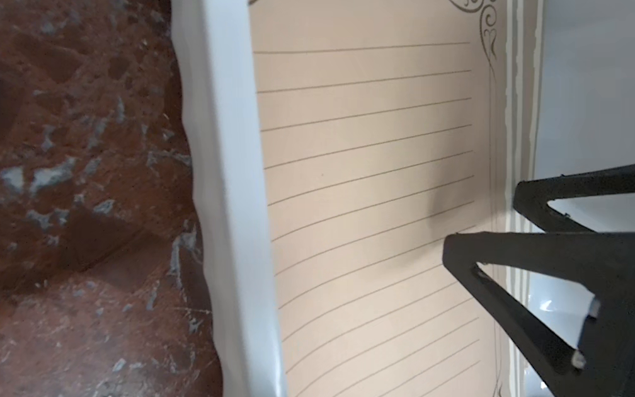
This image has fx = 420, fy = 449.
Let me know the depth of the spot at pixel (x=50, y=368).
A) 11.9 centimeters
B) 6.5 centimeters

A) 11.9 centimeters

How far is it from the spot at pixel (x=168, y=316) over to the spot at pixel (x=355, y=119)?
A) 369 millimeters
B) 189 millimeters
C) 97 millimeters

C) 97 millimeters

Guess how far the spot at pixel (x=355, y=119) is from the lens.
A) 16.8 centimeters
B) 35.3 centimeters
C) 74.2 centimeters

A) 16.8 centimeters

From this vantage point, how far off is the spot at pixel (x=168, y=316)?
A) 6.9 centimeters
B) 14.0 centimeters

B) 14.0 centimeters

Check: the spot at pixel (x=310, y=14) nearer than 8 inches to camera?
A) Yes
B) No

A) Yes

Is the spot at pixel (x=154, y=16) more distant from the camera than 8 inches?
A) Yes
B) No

B) No

